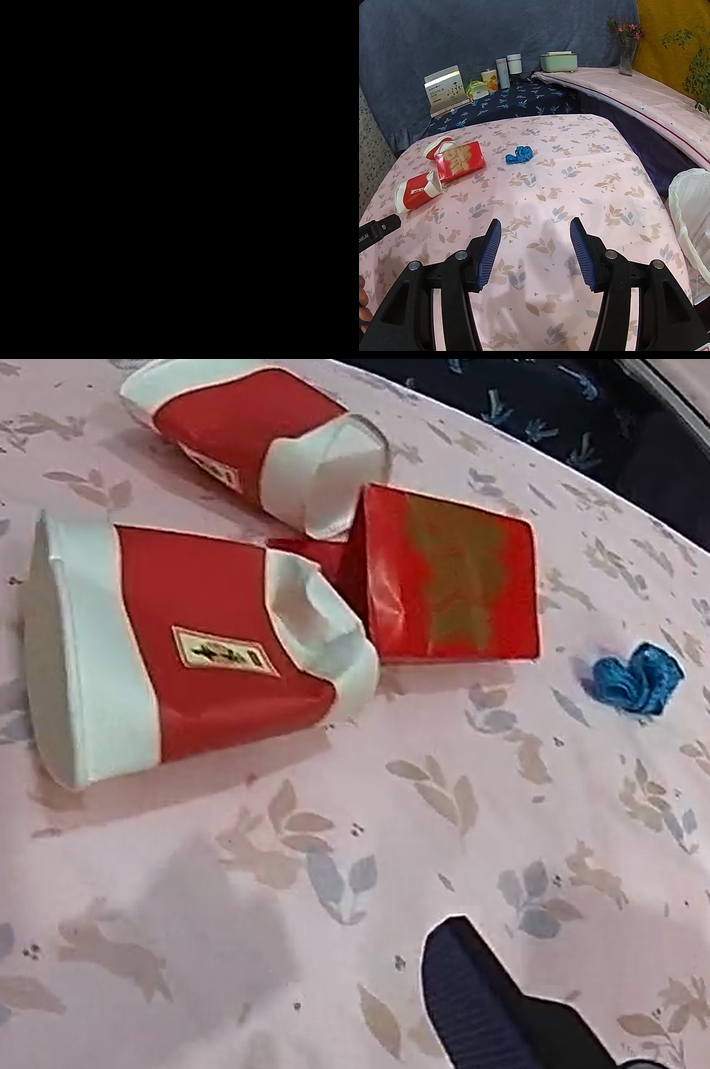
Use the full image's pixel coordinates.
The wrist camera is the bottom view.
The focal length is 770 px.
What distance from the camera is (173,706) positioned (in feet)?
0.555

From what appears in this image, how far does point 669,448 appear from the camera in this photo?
31.60 inches

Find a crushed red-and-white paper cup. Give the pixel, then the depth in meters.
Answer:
[198, 662], 0.186 meters

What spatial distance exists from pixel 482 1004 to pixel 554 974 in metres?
0.136

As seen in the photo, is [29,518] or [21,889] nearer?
[21,889]

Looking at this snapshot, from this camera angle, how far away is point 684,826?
29.7 centimetres

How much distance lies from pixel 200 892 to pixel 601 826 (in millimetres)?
155

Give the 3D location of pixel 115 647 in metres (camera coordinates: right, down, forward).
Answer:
(-0.054, -0.015, 0.168)

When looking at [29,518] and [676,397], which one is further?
[676,397]

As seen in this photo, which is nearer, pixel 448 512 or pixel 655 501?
pixel 448 512

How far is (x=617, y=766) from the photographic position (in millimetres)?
297

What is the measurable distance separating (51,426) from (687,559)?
388mm

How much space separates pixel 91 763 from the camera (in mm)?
159

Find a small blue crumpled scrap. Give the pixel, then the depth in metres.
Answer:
(636,681), 0.317 metres

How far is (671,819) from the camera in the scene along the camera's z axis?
0.964 ft

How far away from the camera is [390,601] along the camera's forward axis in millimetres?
234

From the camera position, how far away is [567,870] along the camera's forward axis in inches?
9.86

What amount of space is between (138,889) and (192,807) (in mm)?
29

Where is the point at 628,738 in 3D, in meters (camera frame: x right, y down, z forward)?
(0.118, 0.010, 0.312)
